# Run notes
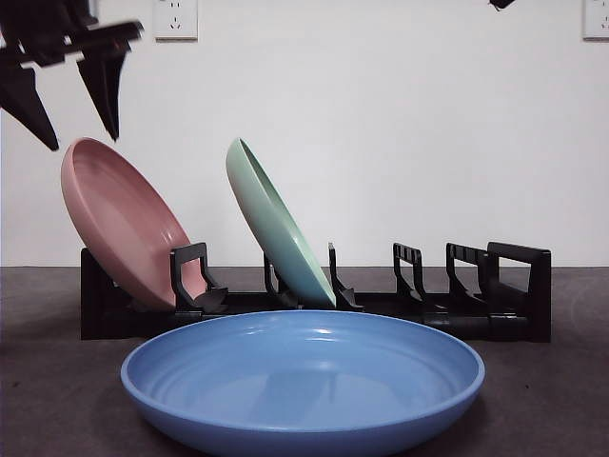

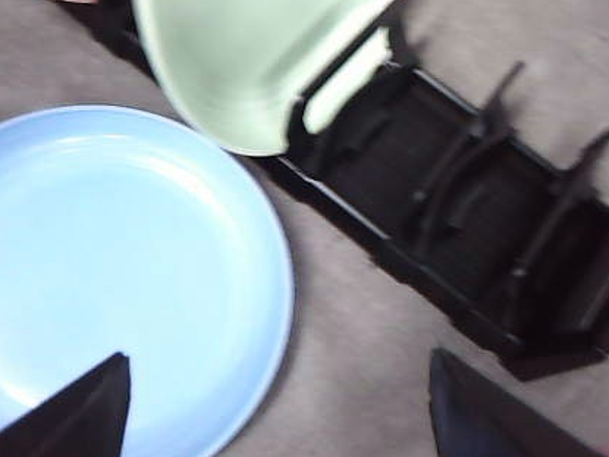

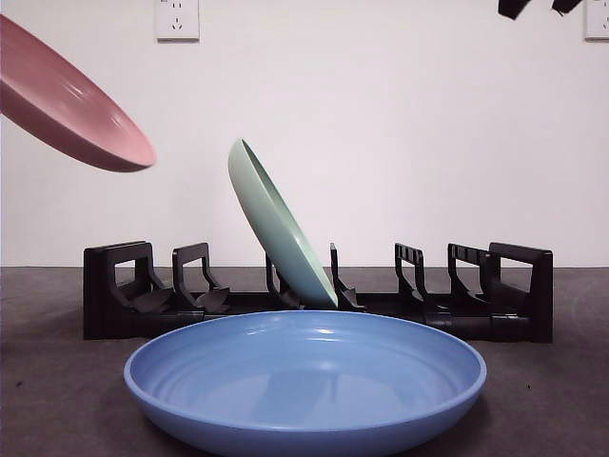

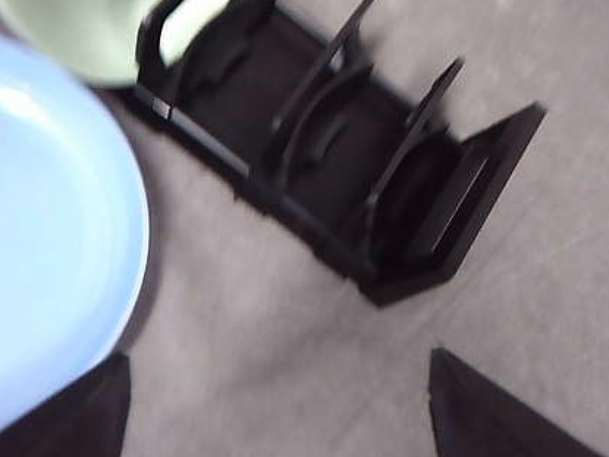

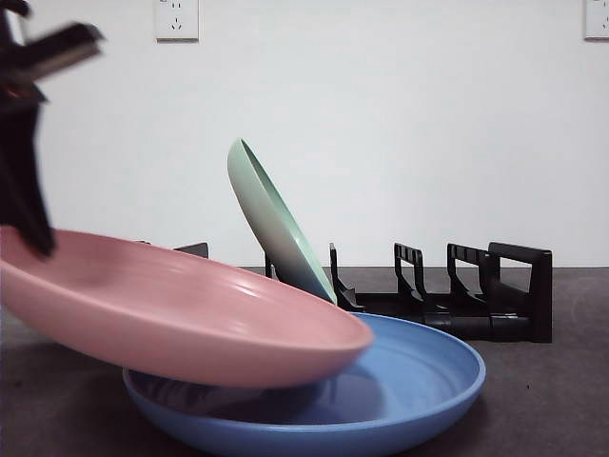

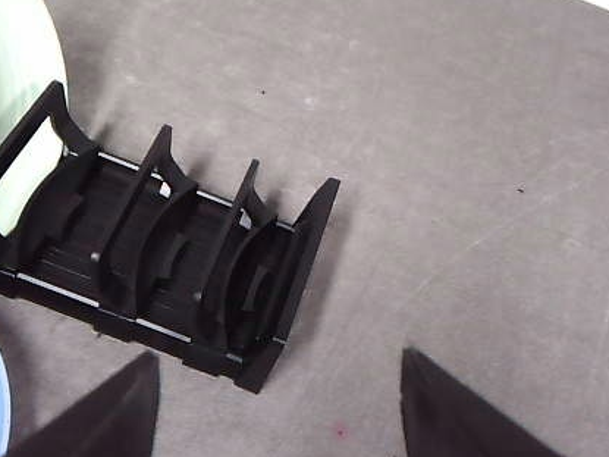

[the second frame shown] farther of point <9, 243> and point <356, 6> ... Point <356, 6>
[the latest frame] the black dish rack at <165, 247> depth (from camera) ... 42.9 cm
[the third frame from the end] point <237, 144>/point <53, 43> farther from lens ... Point <237, 144>
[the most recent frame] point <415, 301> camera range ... 47.0 cm
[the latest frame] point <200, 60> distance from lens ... 54.1 cm
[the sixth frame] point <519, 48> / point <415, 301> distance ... 31.9 cm
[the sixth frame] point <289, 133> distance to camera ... 52.3 cm
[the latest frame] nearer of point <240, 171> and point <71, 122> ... Point <71, 122>
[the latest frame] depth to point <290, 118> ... 53.2 cm
